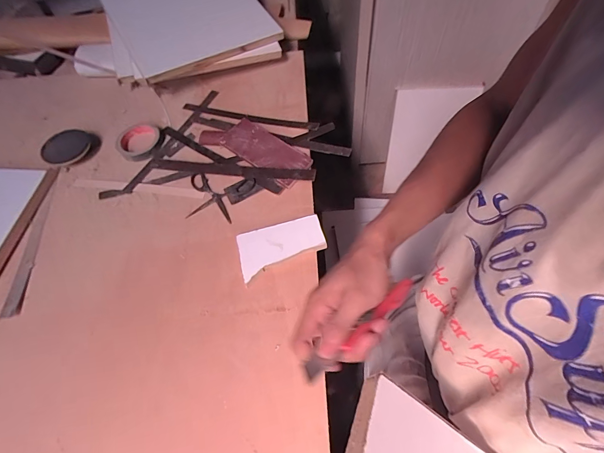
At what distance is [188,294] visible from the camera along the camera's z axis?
1.835 ft

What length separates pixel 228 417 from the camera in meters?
0.461

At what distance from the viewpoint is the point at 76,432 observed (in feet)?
1.496

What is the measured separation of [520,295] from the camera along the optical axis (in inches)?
8.21

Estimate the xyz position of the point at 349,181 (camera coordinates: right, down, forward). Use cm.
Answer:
(24.2, -22.9, 172.2)

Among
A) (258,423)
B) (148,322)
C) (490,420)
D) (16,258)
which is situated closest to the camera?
(490,420)

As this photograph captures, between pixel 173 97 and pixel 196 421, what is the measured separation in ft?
2.266

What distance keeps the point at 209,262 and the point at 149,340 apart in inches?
5.87

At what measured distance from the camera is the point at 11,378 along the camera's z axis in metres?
0.493

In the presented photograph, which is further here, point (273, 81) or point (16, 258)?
point (273, 81)

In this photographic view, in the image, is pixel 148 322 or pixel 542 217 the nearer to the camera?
pixel 542 217

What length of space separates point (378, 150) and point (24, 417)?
4.863 feet

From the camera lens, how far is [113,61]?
85.8cm

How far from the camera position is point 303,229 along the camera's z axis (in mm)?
581

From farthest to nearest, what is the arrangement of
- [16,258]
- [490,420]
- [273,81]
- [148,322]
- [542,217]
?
[273,81] → [16,258] → [148,322] → [490,420] → [542,217]

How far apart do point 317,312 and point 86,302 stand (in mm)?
447

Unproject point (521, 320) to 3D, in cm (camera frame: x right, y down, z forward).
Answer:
(14.3, 6.1, 21.7)

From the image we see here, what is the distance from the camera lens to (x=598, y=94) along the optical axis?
0.168 m

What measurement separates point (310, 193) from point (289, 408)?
0.348 m

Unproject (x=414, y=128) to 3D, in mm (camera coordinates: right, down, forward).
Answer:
(456, -399, 1368)

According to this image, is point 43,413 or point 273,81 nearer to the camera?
point 43,413

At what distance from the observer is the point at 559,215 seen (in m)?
0.182

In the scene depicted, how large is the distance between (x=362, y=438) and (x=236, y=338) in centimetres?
33.3
